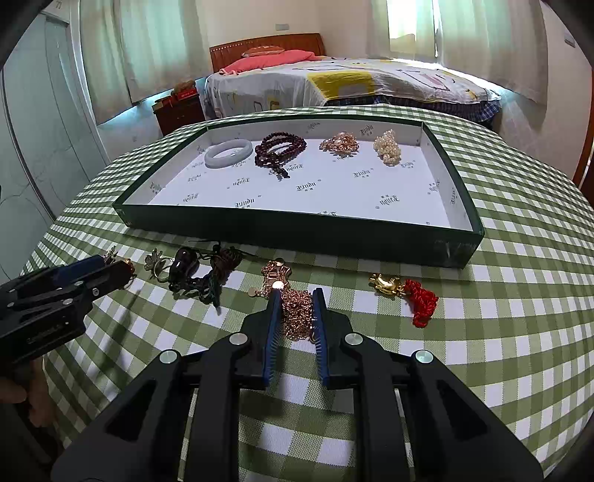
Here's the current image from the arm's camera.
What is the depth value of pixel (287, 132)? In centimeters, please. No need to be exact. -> 30
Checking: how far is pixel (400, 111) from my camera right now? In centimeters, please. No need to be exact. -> 43
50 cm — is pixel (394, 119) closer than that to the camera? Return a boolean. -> True
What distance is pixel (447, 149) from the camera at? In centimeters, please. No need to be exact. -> 26
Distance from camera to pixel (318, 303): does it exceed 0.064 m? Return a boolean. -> True
